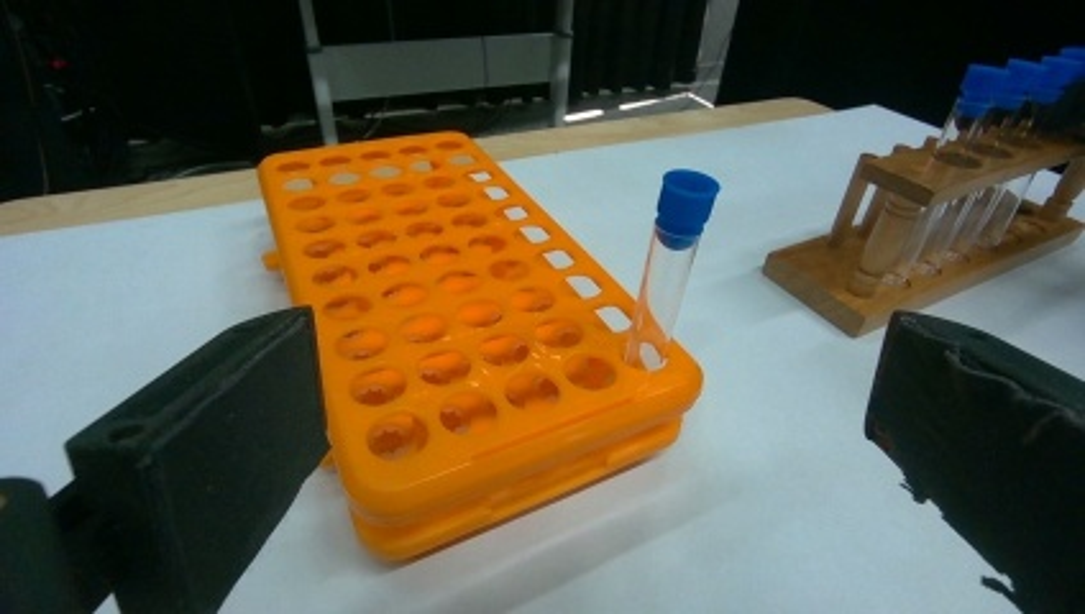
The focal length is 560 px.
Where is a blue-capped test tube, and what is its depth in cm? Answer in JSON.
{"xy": [692, 188], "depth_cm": 16.1}
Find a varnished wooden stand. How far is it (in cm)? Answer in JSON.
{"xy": [830, 269], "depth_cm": 31.5}
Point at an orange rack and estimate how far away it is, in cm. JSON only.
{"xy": [492, 410], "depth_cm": 17.9}
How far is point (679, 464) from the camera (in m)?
0.223
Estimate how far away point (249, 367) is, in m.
0.068
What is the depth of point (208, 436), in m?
0.061
